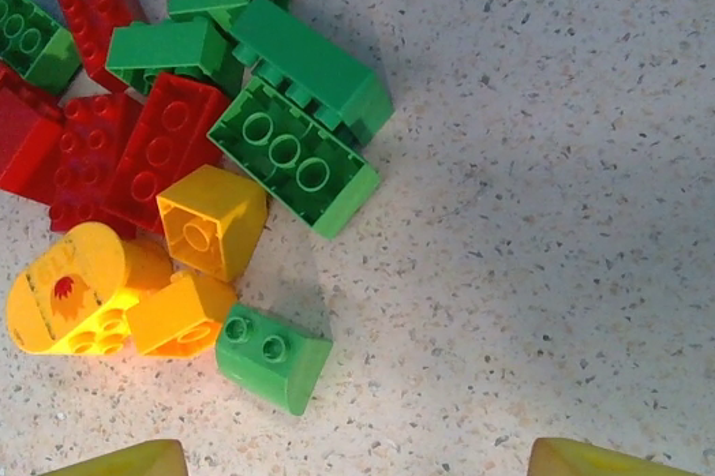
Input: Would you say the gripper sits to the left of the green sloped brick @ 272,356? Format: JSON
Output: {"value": false}
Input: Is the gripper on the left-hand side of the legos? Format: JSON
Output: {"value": false}
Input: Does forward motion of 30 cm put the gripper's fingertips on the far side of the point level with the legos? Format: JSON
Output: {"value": true}
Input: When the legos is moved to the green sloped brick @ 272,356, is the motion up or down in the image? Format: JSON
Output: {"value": "down"}
